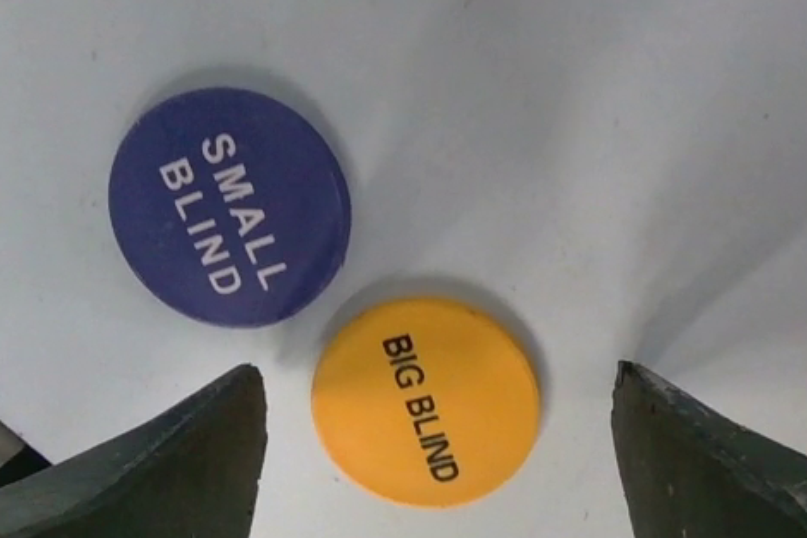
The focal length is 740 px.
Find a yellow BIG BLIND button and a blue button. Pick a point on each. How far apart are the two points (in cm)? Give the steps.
Yellow BIG BLIND button: pixel (426, 394), depth ≈ 15.3 cm
Blue button: pixel (229, 188), depth ≈ 14.2 cm
Gap in the image plane ≈ 5.6 cm
Depth gap = 15.3 - 14.2 = 1.1 cm
Straight-line distance = √(gap in the image plane² + depth gap²) = √(5.6² + 1.1²) = 5.7 cm
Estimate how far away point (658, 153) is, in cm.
13.5
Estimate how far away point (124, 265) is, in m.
0.15
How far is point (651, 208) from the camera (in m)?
0.14
